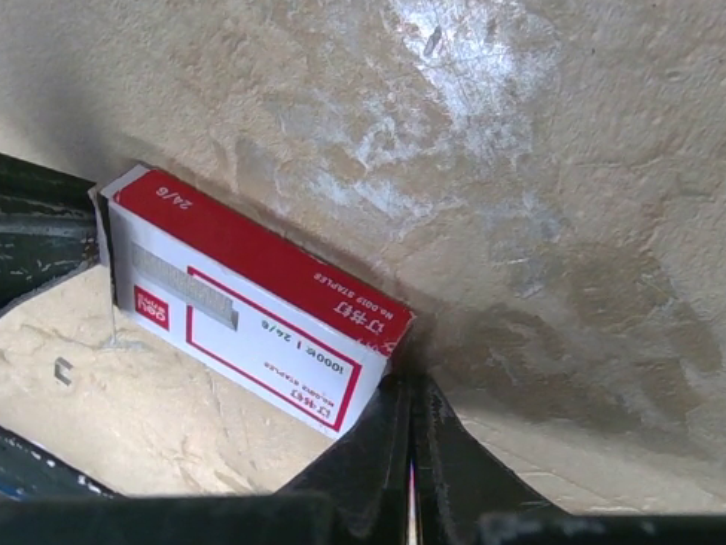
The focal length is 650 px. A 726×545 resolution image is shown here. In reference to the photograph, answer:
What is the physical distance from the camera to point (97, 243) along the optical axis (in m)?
0.15

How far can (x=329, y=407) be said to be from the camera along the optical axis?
14.4 centimetres

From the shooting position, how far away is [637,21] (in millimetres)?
84

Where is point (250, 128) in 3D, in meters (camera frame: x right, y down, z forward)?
(-0.021, -0.028, 0.129)

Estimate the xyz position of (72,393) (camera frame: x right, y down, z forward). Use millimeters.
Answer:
(-109, 46, 251)

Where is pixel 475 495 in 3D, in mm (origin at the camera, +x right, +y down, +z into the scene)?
(14, 28, 78)

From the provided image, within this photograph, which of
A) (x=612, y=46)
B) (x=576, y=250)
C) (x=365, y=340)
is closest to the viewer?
(x=612, y=46)

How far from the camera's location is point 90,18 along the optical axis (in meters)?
0.13

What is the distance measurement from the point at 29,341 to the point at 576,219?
0.21 m

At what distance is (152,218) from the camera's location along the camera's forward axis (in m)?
0.14

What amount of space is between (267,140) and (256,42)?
1.9 centimetres

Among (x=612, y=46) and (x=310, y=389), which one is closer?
(x=612, y=46)

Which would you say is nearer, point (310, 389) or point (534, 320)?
point (534, 320)

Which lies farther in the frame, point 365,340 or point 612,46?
point 365,340

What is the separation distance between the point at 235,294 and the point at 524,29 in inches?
3.04

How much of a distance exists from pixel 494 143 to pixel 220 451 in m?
0.16

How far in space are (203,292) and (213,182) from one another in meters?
0.02

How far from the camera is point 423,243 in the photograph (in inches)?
4.88

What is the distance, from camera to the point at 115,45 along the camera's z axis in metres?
0.13

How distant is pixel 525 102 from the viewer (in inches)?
3.87

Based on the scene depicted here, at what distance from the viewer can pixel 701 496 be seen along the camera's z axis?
4.94 inches

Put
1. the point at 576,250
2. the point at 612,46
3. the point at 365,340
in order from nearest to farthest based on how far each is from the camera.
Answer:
the point at 612,46 < the point at 576,250 < the point at 365,340

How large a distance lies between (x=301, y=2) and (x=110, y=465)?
0.23m
